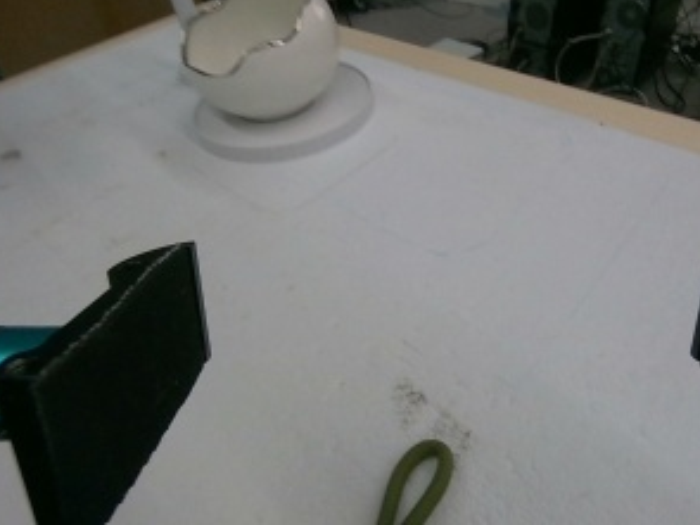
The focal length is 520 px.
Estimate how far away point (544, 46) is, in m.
1.63
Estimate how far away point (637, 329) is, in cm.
27.1
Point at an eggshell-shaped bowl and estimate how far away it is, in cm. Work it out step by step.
Pixel: (259, 51)
Edges: (205, 97), (327, 2)
Size in the image = √((327 − 205)² + (97 − 2)²) = 155 px
Real size ≈ 12.4 cm
Distance = focal length × real size ÷ size in the image = 520 × 12.4 ÷ 155 = 41.6 cm
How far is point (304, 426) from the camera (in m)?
0.25
